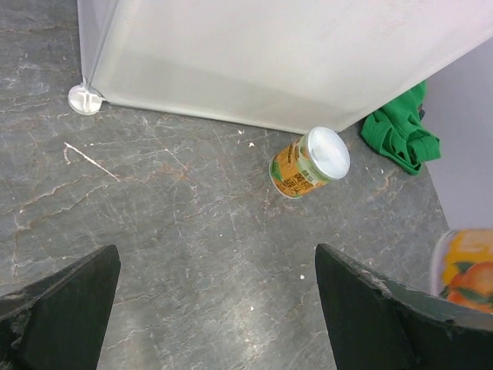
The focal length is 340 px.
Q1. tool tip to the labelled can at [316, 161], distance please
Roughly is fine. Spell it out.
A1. thirty-two centimetres

